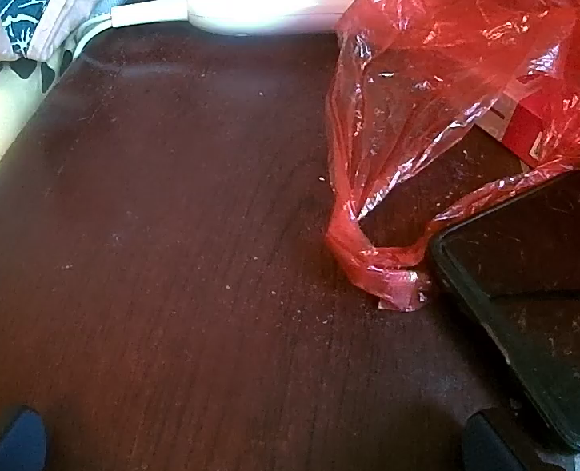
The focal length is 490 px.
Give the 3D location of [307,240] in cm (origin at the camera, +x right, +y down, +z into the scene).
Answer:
(0.5, 0.1, 14.7)

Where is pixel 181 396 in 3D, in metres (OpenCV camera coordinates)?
(-0.027, 0.040, 0.117)

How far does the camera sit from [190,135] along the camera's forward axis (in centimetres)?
17.3

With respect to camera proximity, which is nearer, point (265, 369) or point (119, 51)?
point (265, 369)

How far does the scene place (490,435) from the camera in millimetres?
101

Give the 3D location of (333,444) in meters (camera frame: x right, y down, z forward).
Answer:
(0.011, 0.050, 0.111)

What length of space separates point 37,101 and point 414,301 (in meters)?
0.19

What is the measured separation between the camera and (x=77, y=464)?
10.4cm

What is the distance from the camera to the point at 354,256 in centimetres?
14.0

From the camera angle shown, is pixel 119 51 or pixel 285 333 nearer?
pixel 285 333

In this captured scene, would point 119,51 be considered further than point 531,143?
Yes

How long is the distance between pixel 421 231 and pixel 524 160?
0.202 ft

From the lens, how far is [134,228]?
148mm

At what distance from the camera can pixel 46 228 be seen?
0.15m

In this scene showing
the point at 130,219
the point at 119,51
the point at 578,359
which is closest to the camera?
the point at 578,359

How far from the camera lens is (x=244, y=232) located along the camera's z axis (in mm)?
148

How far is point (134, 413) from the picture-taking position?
0.11 metres

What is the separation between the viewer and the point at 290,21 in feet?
0.68

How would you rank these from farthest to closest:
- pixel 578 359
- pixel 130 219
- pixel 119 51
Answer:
pixel 119 51 → pixel 130 219 → pixel 578 359

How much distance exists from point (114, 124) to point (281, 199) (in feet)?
0.24

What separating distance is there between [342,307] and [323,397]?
0.03 m

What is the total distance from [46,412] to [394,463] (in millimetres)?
89

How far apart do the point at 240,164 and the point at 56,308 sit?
0.249 feet
